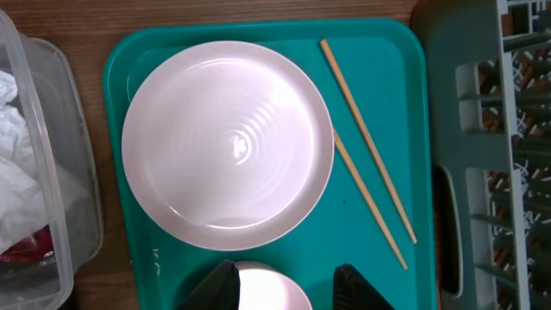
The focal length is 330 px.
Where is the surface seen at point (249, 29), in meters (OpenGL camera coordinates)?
(-0.023, 0.113, -0.302)

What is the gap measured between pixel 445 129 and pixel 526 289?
15.9 centimetres

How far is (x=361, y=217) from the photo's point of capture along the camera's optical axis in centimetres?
34.7

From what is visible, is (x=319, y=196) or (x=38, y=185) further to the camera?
(x=319, y=196)

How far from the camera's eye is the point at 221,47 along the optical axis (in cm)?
29.1

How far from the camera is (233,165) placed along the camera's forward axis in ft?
1.03

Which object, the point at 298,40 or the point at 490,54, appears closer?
the point at 490,54

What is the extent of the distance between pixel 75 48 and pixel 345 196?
0.927ft

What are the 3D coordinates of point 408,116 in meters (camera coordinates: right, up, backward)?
(0.141, 0.041, -0.346)

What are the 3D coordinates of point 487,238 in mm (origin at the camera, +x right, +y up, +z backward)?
(207, -82, -312)

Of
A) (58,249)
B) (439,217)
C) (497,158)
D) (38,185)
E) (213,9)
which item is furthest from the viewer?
(439,217)

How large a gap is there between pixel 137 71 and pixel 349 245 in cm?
26.6

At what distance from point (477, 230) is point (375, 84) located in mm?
177

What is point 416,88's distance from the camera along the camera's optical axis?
0.34 metres

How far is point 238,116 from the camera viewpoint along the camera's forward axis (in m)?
0.31

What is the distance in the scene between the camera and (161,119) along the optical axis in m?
0.30

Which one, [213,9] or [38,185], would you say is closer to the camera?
[38,185]

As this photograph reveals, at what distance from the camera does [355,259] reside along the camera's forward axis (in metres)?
0.35

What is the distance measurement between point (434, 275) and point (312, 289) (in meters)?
0.14

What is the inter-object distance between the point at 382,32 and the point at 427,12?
4.7 centimetres

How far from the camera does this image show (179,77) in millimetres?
293

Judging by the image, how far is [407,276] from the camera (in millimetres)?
364

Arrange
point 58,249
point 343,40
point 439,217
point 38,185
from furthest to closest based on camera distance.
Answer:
point 439,217, point 343,40, point 38,185, point 58,249
